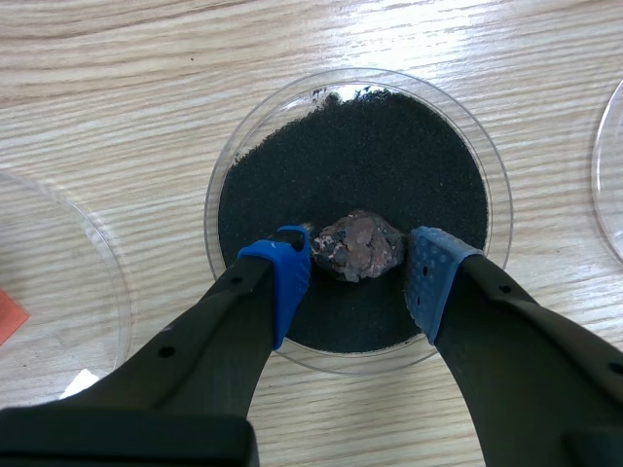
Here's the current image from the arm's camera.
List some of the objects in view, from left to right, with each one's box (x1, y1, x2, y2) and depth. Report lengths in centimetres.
clear petri dish: [0, 173, 130, 408]; 13.0 cm
red paper piece: [0, 289, 28, 345]; 13.1 cm
clear petri dish: [204, 68, 513, 375]; 12.7 cm
black powder: [218, 90, 488, 353]; 12.8 cm

